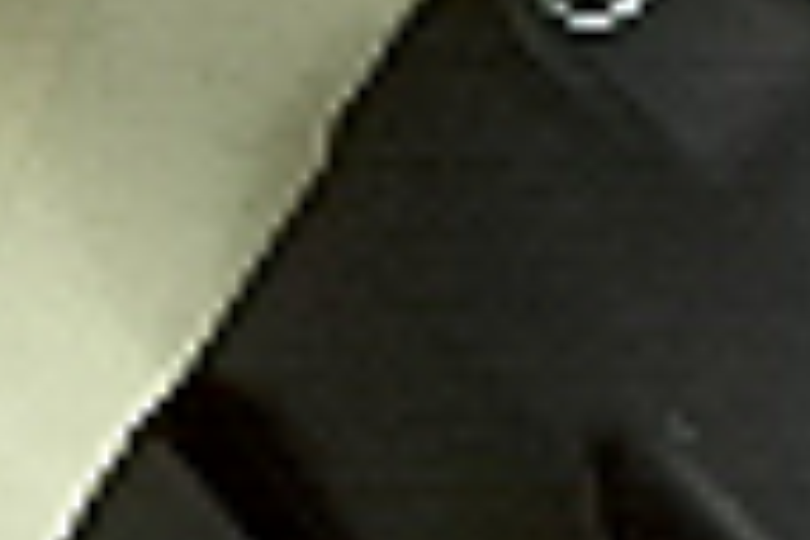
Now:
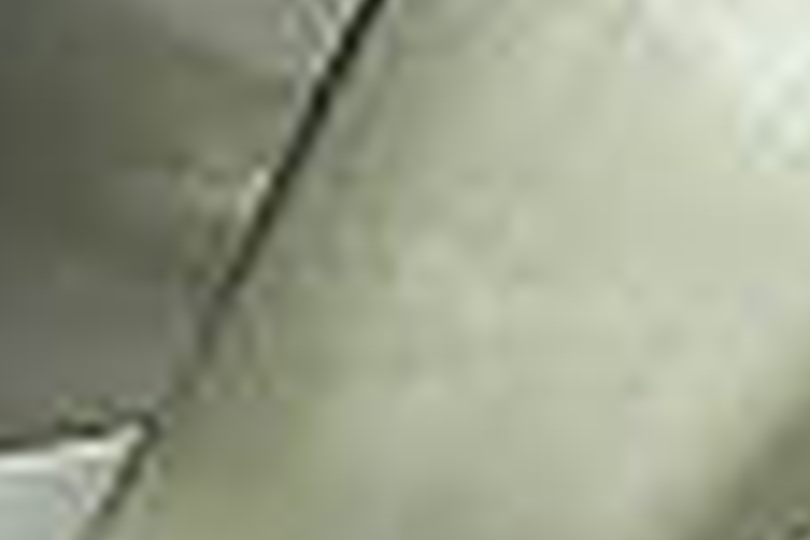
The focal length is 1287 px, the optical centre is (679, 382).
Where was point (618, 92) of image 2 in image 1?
out of view
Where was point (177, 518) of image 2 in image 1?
out of view
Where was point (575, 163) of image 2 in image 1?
out of view
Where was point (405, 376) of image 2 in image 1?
out of view
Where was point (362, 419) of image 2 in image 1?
out of view
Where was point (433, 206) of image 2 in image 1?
out of view
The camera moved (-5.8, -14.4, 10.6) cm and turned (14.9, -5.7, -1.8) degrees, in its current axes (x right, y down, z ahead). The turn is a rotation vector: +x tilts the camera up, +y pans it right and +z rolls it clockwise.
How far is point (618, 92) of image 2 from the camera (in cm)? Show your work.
In image 1: out of view, so can't triangulate
Depth ≈ 76.3 cm
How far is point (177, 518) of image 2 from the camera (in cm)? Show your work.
In image 1: out of view, so can't triangulate
Depth ≈ 94.3 cm
